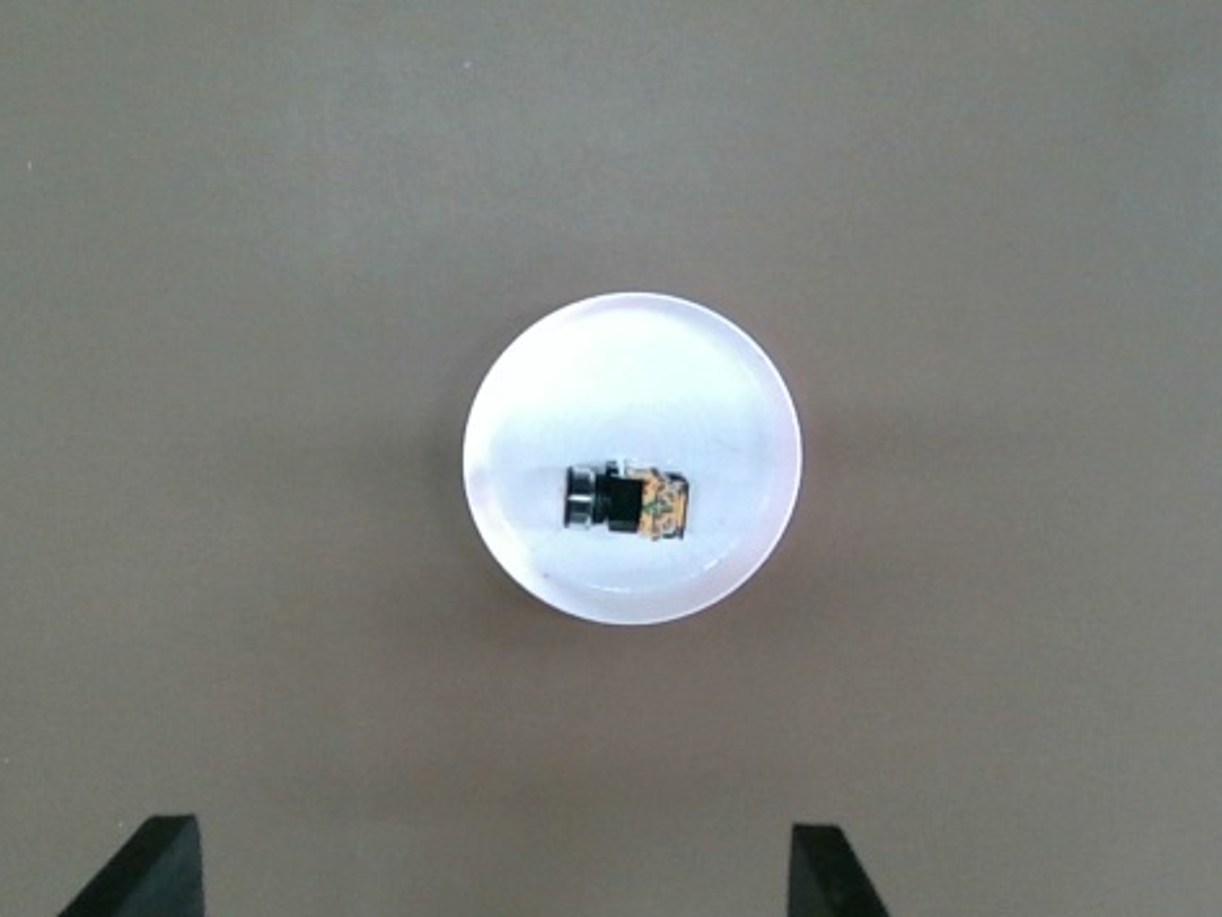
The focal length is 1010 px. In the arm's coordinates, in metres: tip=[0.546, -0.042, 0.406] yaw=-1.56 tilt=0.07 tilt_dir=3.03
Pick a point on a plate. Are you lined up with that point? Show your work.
Plate: at (625, 376)
Spot straight below the gripper: (550, 456)
Gap right in the image ≈ 0.042 m
Gap up in the image ≈ 0.045 m
Image right, in the arm's axes = (cos(yaw), sin(yaw)) = (cos(-1.56), sin(-1.56)) = (0.011, -1.000)
Image up, in the arm's axes = (-sin(yaw), cos(yaw)) = (1.000, 0.011)
Move = gap right × image right + gap up × image up = 0.042 × (0.011, -1.000) + 0.045 × (1.000, 0.011) = (0.045, -0.042) m
New position = tip + move = (0.546, -0.042) + (0.045, -0.042) = (0.591, -0.084) m
Distance to move = √(0.045² + (-0.042)²) = 0.062 m
Lined up (within 0.02 m)? 0.062 ≥ 0.02, so no
